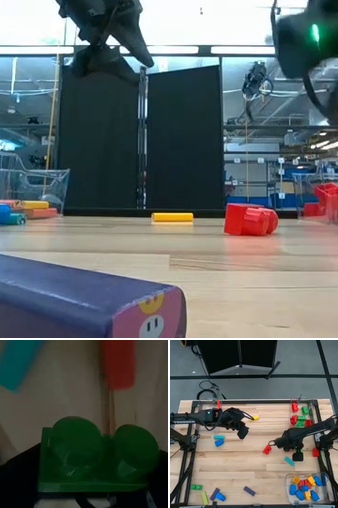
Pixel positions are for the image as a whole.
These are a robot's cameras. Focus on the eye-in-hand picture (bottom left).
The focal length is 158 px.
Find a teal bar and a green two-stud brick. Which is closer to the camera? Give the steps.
Teal bar: pixel (18, 358), depth ~ 13.1 cm
Green two-stud brick: pixel (96, 461), depth ~ 6.6 cm
Depths: 6.6 < 13.1
Closer to the camera: green two-stud brick
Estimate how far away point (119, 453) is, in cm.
7.3
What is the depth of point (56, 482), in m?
0.069
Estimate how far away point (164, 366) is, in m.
0.141
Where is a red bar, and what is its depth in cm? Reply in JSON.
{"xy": [119, 360], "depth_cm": 12.7}
